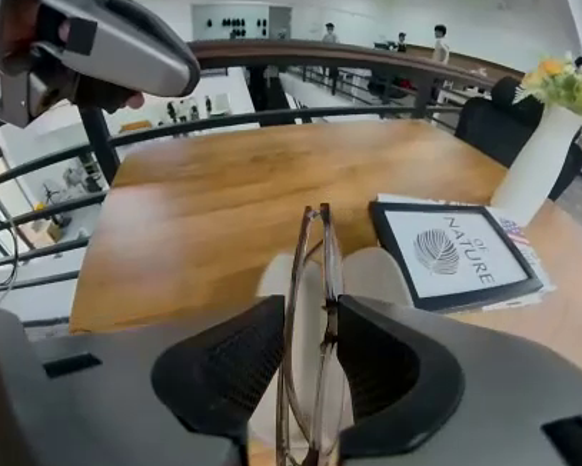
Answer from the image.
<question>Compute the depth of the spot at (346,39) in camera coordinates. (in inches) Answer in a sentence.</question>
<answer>The spot at (346,39) is at a depth of 155.3 inches.</answer>
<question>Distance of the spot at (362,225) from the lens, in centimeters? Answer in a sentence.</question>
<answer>The z-distance from the camera to the spot at (362,225) is 30.7 centimeters.</answer>
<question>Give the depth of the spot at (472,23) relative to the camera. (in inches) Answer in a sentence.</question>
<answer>Measured from the camera, the spot at (472,23) is 85.1 inches away.</answer>
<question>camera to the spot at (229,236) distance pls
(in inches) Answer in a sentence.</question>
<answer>The spot at (229,236) appears at a camera distance of 11.4 inches.</answer>
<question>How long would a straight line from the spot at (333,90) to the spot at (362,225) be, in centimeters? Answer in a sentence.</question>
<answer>The segment joining the spot at (333,90) and the spot at (362,225) has a length of 391.8 centimeters.</answer>
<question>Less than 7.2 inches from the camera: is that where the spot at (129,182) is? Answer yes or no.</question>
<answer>No</answer>
